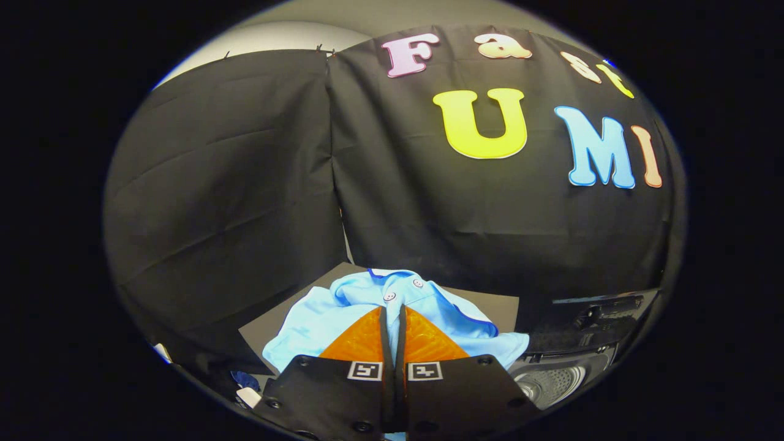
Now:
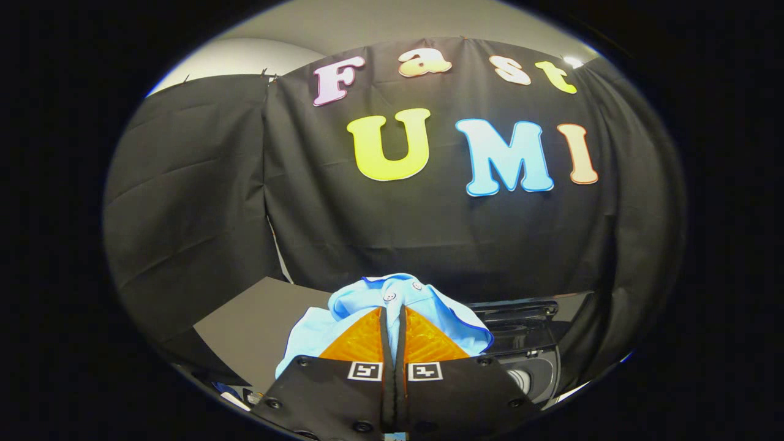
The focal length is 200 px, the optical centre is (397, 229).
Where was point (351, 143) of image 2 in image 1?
[439, 116]
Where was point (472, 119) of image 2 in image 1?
[566, 106]
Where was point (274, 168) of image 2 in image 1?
[344, 139]
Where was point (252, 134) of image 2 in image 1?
[315, 103]
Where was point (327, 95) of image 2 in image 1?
[403, 68]
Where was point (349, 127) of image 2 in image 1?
[436, 99]
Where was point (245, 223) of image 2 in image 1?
[309, 198]
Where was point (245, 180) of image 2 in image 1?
[310, 151]
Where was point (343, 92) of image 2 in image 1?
[421, 65]
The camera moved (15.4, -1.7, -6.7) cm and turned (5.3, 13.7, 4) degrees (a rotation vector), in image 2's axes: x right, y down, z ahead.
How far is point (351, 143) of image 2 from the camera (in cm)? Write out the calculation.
Same point in image 1: (439, 116)
Lens distortion: too large to triangulate
Estimated depth ≈ 72.0 cm
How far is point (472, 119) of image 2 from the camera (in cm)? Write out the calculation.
Same point in image 1: (566, 106)
Lens distortion: too large to triangulate
Estimated depth ≈ 56.1 cm
